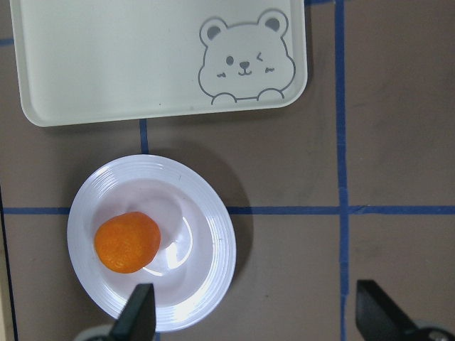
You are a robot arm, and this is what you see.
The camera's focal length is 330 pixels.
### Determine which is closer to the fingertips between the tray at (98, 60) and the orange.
The orange.

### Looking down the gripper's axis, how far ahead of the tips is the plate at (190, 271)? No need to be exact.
About 258 mm.

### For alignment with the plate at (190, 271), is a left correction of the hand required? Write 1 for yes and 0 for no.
1

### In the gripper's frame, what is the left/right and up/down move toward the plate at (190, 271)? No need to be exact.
Left: 63 mm, down: 102 mm.

